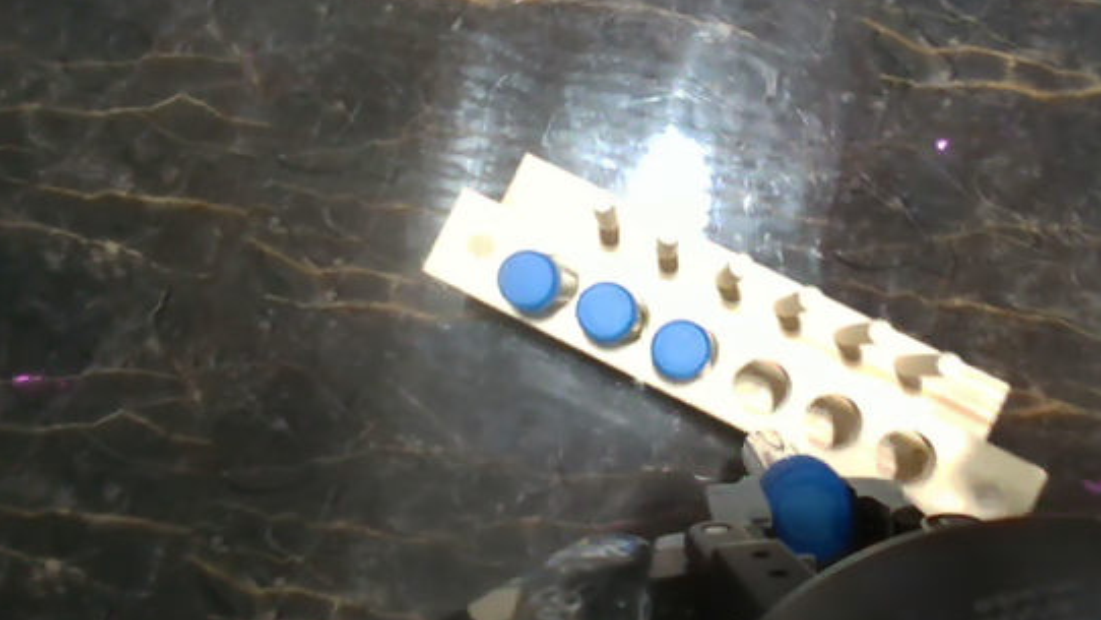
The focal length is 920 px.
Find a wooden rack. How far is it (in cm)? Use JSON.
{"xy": [689, 275], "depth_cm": 40.4}
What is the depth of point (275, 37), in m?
0.421
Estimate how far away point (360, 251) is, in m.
0.418
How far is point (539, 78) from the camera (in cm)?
42.0
